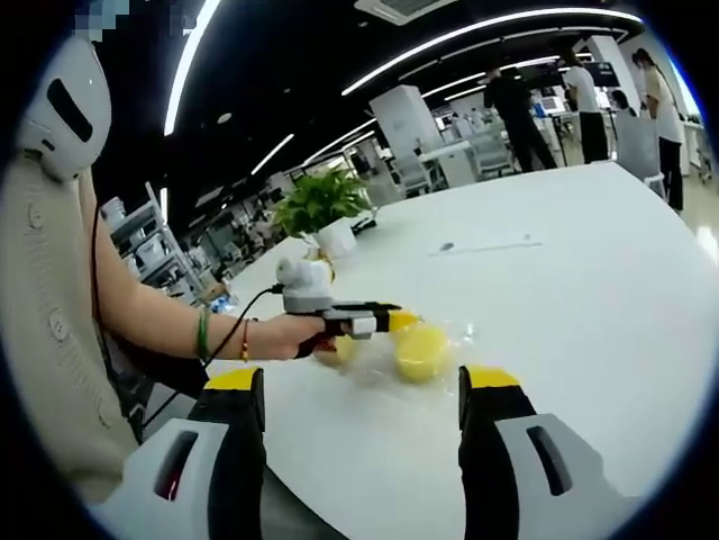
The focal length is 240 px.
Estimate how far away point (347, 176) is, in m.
0.86
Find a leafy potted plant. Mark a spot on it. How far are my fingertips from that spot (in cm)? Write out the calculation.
Where the fingertips would meet: at (380, 363), depth ~ 12.8 cm
Leafy potted plant: at (318, 208), depth ~ 76.8 cm
Ahead = object depth - fingertip depth = 76.8 - 12.8 = 64.0 cm
Right of the fingertips ~ -15.3 cm
Down from the fingertips ~ -24.7 cm
Total distance = sqrt(ahead**2 + right**2 + down**2) = sqrt(64.0**2 + (-15.3)**2 + (-24.7)**2) = 70.3 cm
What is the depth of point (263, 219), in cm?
553.6
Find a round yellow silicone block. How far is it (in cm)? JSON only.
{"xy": [422, 348], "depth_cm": 29.6}
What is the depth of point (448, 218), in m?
0.74
